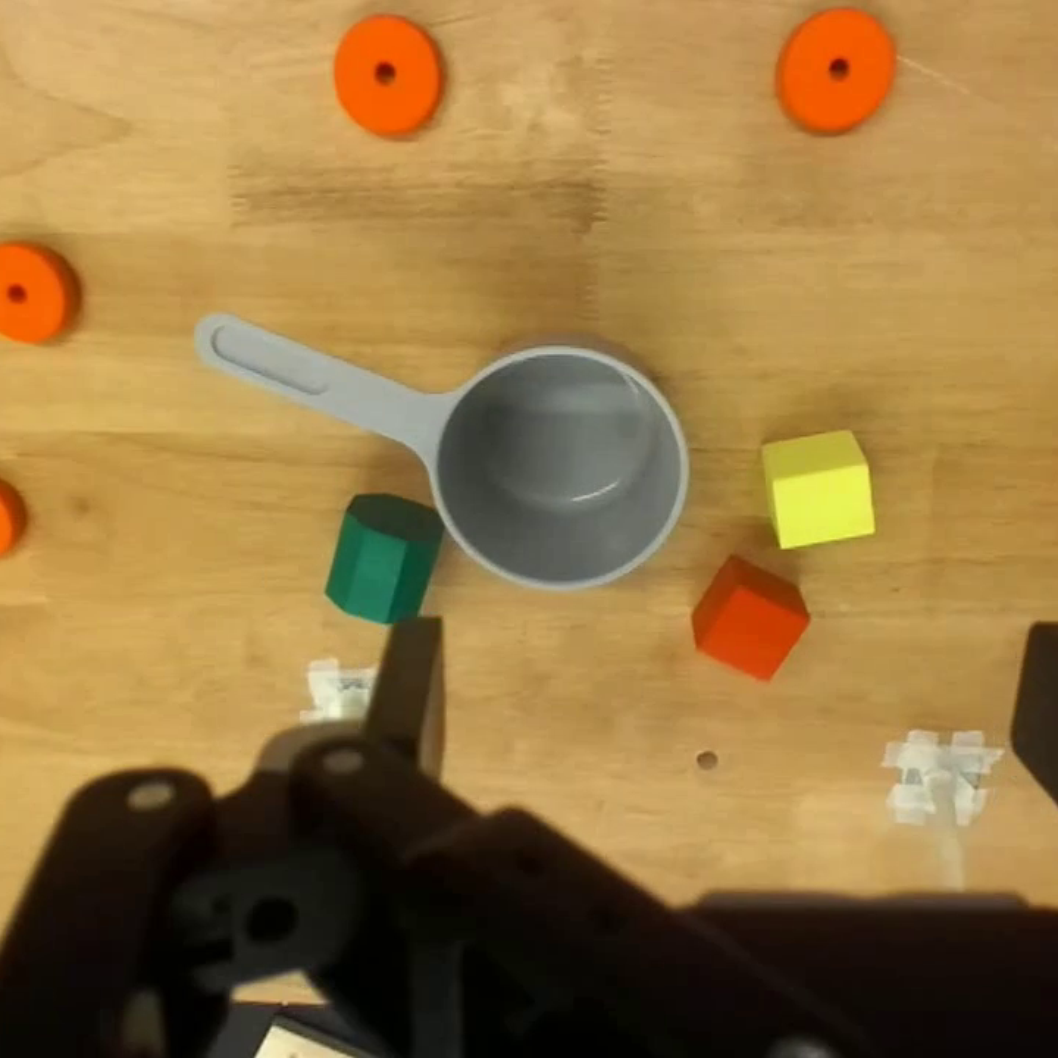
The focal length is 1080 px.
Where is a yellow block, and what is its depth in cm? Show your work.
Position in the image: (820, 492)
Opposite edges: (810, 436), (828, 542)
Apparent size = sqrt((828 - 810)**2 + (542 - 436)**2) = 108 px
True size ~ 4.0 cm
Depth = focal length * true size / apparent size = 1080 * 4.0 / 108 = 40.0 cm
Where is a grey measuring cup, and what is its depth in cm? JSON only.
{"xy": [562, 441], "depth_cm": 41.3}
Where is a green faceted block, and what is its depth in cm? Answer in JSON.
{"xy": [384, 562], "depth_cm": 39.8}
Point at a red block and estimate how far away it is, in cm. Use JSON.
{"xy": [753, 626], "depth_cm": 40.6}
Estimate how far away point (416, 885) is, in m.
0.093
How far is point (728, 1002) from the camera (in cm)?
7.4
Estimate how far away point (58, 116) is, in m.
0.380
